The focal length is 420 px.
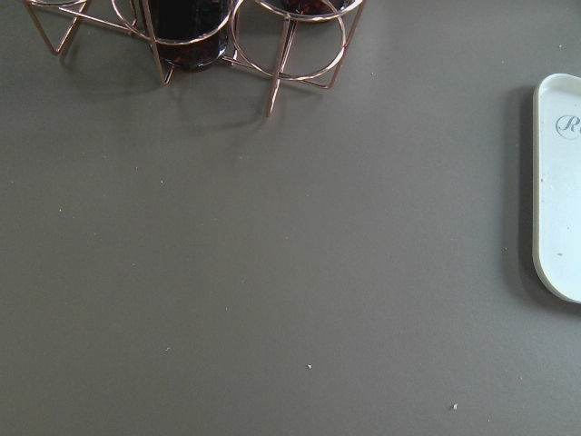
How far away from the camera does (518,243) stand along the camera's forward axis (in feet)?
1.18

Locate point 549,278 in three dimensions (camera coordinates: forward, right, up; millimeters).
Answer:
(339, 208, -47)

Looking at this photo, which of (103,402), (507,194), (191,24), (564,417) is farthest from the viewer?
(507,194)

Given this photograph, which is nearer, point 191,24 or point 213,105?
point 191,24

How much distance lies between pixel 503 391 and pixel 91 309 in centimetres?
30.9

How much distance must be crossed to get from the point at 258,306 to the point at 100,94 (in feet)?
0.69

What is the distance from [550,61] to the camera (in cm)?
42.6

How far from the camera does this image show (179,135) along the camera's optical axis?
33.8 cm

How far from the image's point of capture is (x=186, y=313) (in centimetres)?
30.1

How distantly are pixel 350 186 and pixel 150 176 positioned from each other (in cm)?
16.0

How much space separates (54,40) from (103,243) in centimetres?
17.9

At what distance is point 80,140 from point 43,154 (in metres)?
0.03

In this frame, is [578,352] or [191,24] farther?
[578,352]

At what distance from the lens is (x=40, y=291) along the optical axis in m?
0.29

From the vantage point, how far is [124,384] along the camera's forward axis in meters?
0.28

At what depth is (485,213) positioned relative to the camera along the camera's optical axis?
0.36 m

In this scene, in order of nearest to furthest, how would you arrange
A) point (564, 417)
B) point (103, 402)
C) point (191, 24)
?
1. point (103, 402)
2. point (191, 24)
3. point (564, 417)

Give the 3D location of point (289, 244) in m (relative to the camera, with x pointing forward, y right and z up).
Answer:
(0.327, -0.001, -0.019)

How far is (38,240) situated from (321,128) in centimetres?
23.3

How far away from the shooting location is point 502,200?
369 mm

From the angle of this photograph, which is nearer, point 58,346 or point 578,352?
point 58,346

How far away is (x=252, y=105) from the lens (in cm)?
35.7

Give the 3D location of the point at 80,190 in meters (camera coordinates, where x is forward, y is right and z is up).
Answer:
(0.313, -0.156, 0.022)
